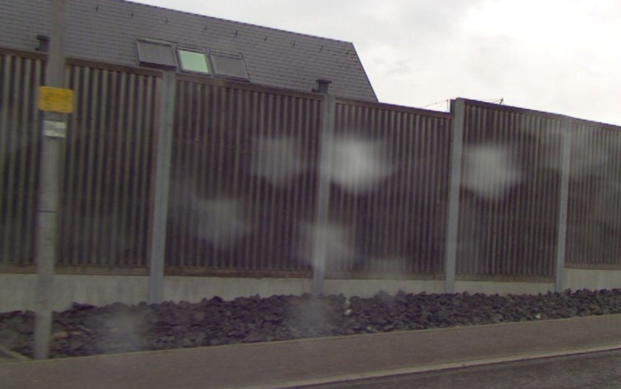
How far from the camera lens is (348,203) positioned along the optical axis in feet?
33.4

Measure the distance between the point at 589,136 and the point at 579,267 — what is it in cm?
221

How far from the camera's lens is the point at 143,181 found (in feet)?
29.2

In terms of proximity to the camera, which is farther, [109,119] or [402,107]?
[402,107]

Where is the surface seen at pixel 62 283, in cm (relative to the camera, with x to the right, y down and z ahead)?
(-292, 101, 836)

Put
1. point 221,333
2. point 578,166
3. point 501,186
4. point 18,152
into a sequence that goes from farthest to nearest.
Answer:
point 578,166
point 501,186
point 18,152
point 221,333

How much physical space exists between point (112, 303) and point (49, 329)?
182 cm

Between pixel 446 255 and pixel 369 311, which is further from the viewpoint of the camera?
pixel 446 255

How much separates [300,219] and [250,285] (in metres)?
1.13

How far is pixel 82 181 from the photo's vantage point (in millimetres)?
8595

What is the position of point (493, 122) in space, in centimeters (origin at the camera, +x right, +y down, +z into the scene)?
(296, -112, 1134)

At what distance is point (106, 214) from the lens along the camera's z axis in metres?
8.86

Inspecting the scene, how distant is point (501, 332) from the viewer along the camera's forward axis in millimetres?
8315

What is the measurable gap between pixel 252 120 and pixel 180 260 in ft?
6.61

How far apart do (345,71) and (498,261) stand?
1998 cm

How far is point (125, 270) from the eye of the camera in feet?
29.0

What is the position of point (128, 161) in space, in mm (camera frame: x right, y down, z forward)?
(-2258, -387, 8864)

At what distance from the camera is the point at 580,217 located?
40.1ft

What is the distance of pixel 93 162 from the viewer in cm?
867

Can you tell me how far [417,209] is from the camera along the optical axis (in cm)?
1078

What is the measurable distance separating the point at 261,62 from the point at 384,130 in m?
18.7

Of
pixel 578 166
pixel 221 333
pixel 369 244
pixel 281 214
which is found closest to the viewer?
pixel 221 333

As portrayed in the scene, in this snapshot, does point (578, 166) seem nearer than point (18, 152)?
No
